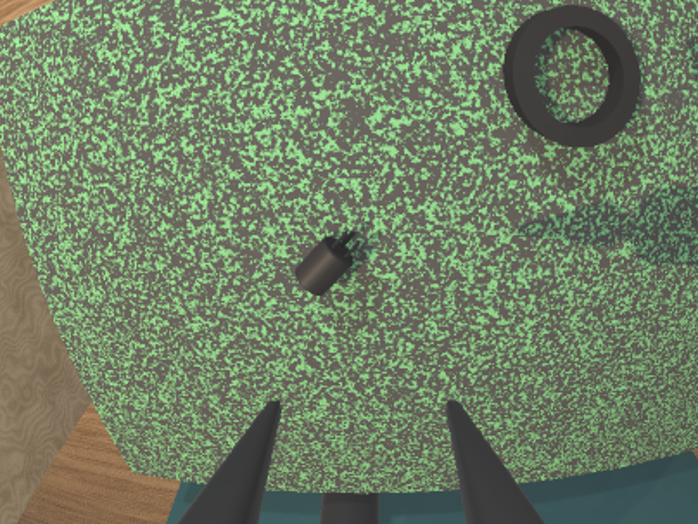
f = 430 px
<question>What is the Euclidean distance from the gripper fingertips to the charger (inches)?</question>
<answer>6.5 inches</answer>
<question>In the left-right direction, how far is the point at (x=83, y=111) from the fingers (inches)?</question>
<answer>Left: 9.6 inches</answer>
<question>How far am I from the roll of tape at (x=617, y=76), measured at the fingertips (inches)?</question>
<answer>11.7 inches</answer>
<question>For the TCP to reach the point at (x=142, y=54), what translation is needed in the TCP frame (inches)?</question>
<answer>Left: 7.0 inches; up: 6.6 inches; forward: 7.4 inches</answer>
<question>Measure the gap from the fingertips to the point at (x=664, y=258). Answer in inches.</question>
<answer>13.7 inches</answer>
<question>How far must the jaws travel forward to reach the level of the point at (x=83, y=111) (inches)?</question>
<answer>7.5 inches</answer>
